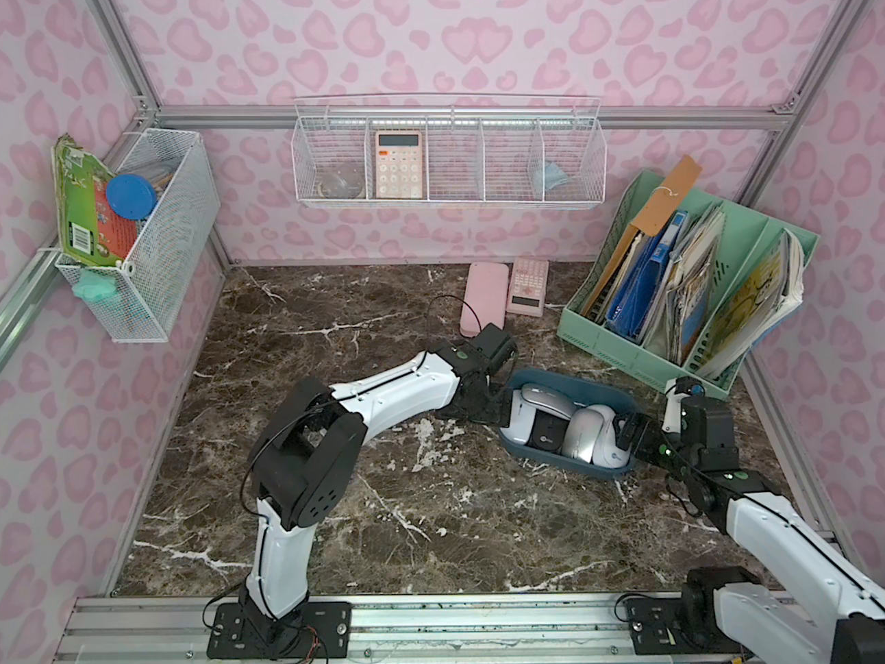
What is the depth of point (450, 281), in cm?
119.3
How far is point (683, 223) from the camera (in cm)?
97.3
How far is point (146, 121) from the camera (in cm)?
91.6
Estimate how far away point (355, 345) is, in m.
1.077
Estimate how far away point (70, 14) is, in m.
0.771
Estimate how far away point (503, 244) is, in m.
1.234
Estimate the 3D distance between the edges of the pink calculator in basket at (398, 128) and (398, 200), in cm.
13.3
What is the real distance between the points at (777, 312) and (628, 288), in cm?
23.4
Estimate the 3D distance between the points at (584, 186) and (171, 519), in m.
0.962
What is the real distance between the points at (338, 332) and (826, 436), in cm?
95.6
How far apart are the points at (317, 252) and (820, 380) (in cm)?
108.6
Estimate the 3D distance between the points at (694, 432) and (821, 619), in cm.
25.0
